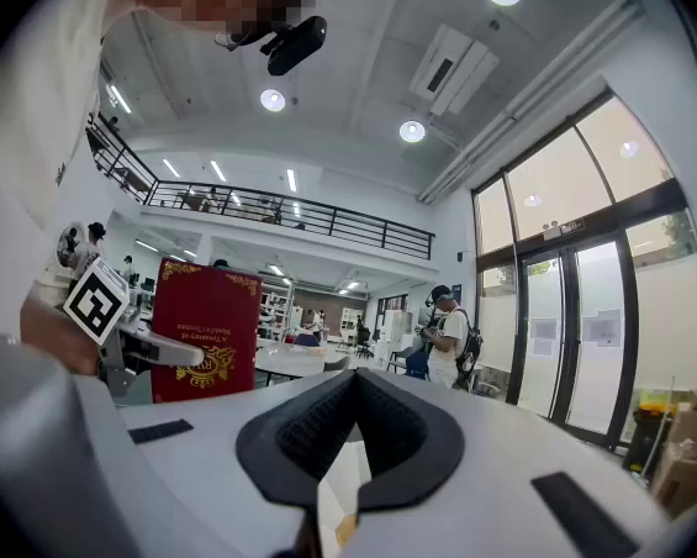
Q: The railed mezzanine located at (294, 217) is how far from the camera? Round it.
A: 4.3 m.
